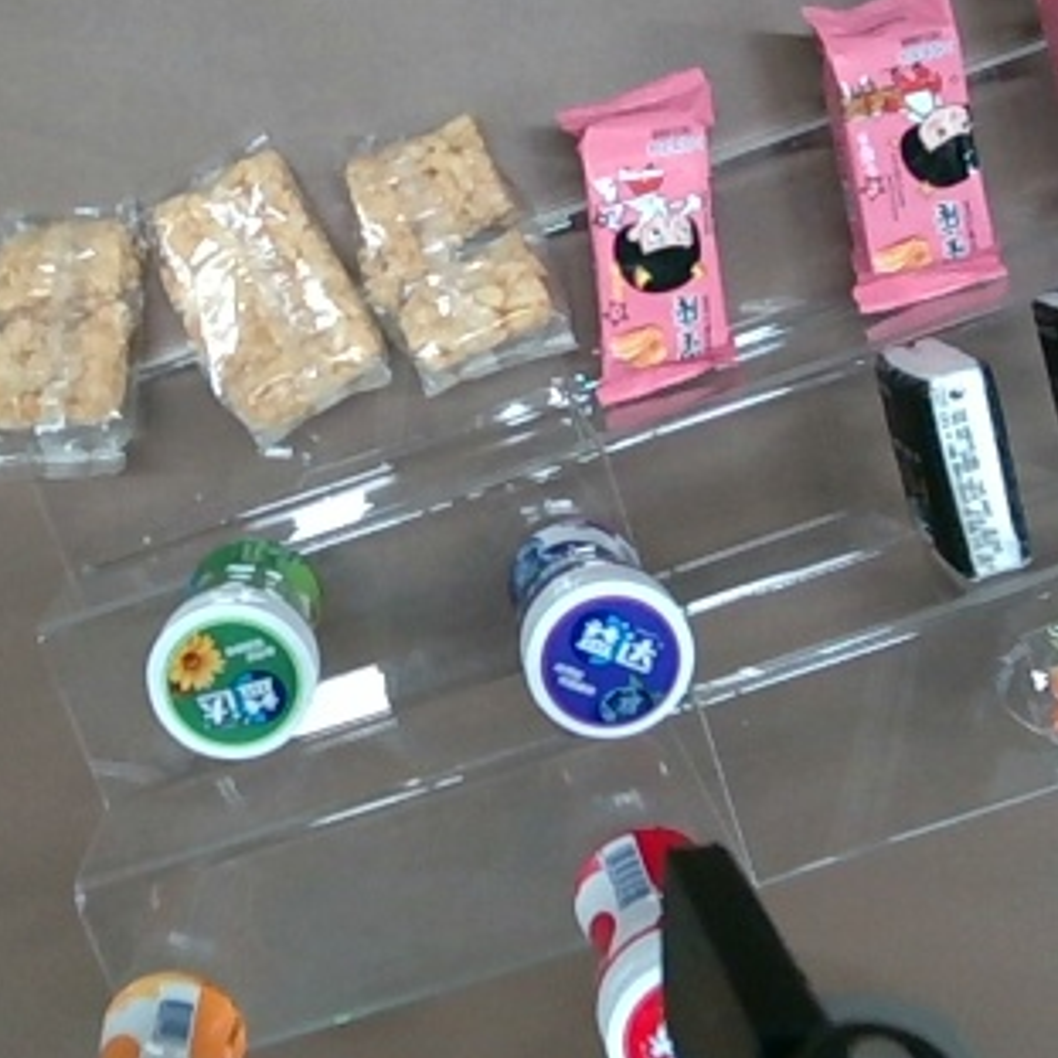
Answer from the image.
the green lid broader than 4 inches no
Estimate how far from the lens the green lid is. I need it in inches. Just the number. 16.8
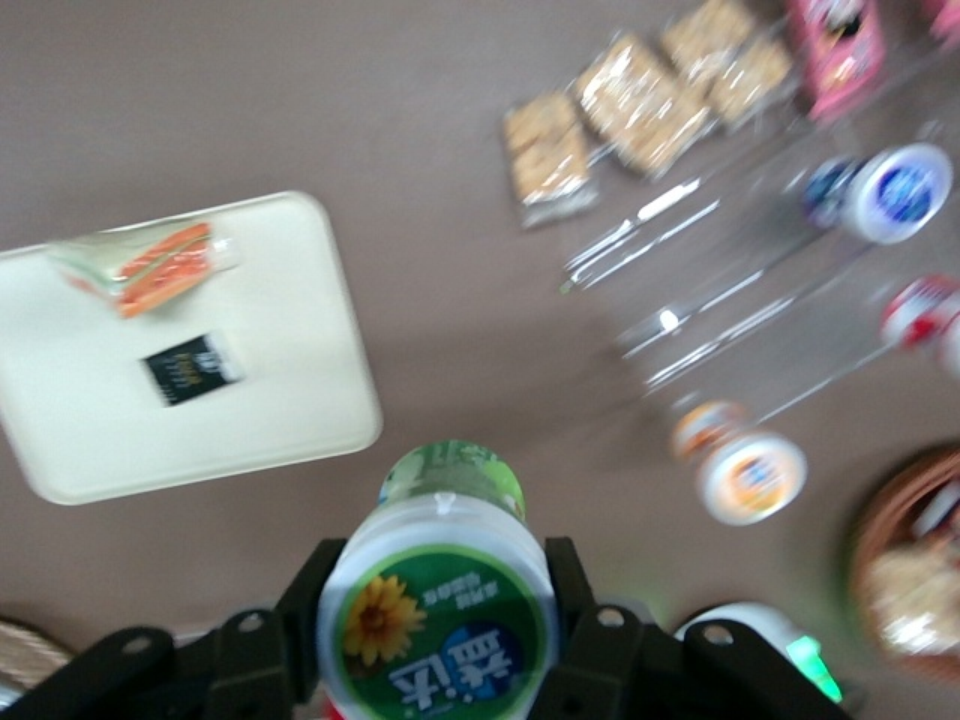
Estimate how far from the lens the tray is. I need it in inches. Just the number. 22.8
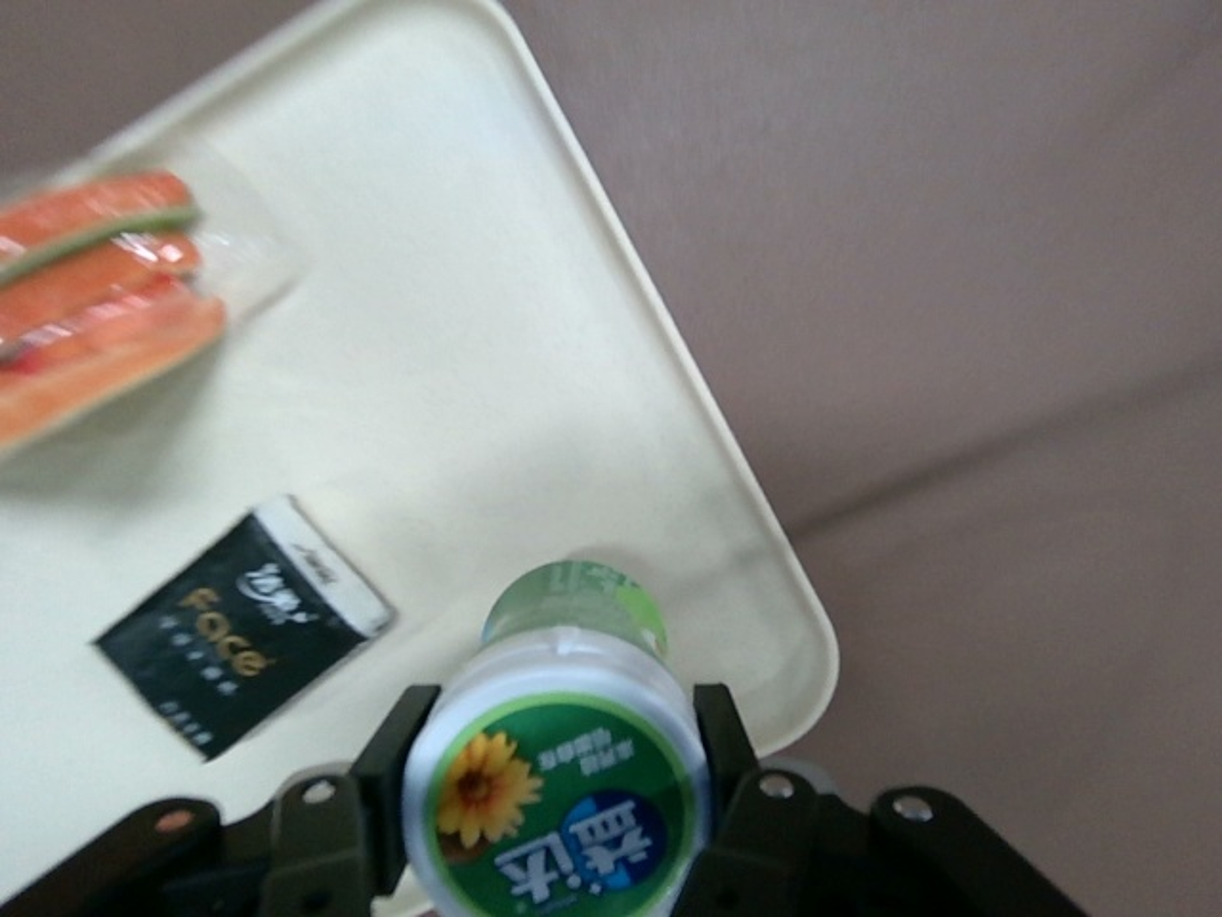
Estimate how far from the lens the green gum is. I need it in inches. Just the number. 4.7
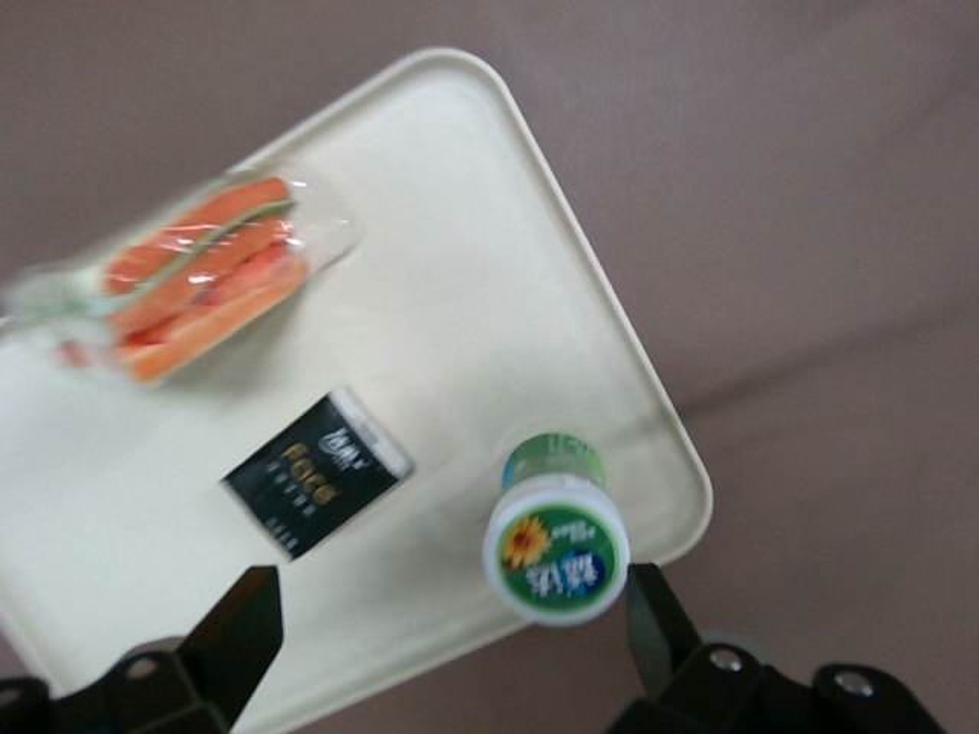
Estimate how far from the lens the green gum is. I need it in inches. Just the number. 8.2
